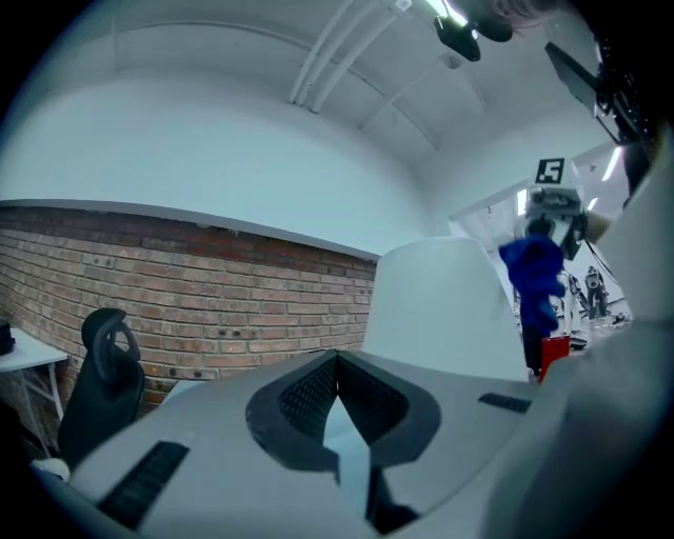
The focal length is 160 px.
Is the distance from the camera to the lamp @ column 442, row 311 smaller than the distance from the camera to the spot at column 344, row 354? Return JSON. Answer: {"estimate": false}
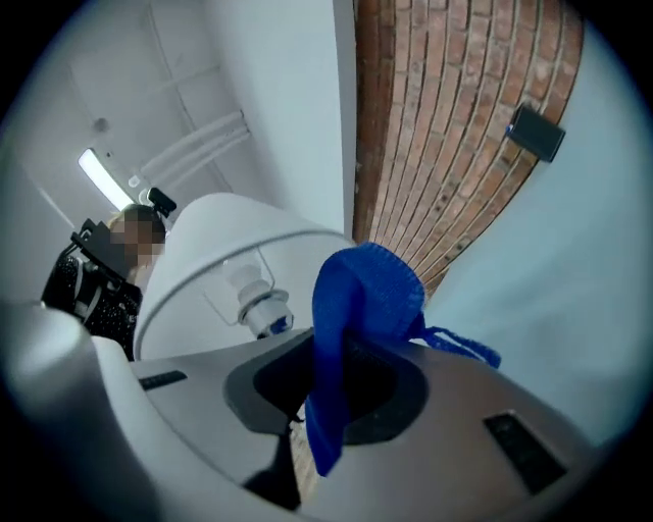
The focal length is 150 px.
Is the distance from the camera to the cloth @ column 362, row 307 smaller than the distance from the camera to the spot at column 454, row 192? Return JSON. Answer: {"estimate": true}
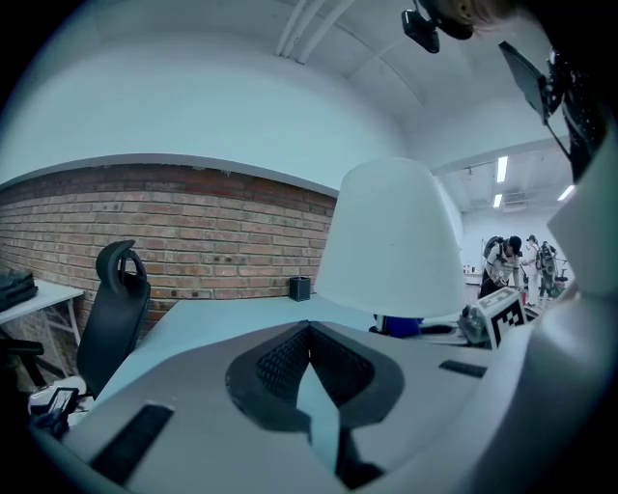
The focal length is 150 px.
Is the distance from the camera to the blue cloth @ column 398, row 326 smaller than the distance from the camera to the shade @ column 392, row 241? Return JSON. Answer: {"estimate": false}
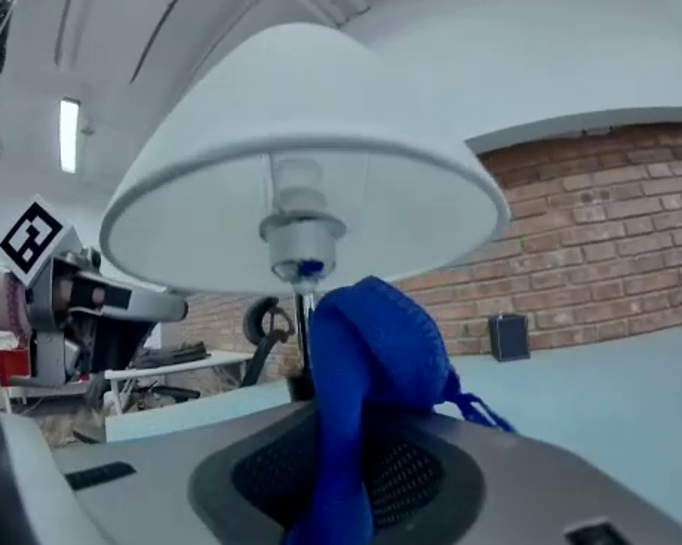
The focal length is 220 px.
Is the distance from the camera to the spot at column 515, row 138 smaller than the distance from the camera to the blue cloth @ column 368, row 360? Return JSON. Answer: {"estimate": false}
